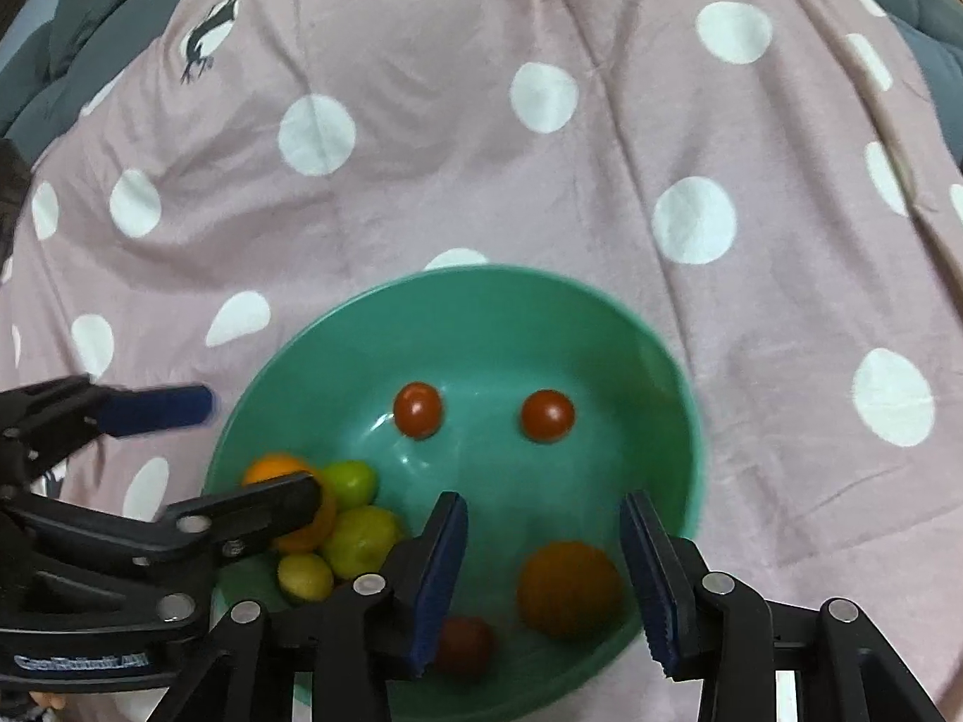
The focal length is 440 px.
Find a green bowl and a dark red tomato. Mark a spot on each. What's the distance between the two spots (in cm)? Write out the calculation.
Green bowl: at (488, 334), depth ≈ 22.7 cm
Dark red tomato: at (547, 411), depth ≈ 21.7 cm
Offset in the image plane ≈ 5.0 cm
Depth offset = 22.7 − 21.7 = 1.0 cm
Straight-line distance = √(offset in the image plane² + depth offset²) = √(5.0² + 1.0²) = 5.1 cm
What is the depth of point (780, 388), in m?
0.244
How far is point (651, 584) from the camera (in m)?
0.081
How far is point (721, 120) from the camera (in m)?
0.267
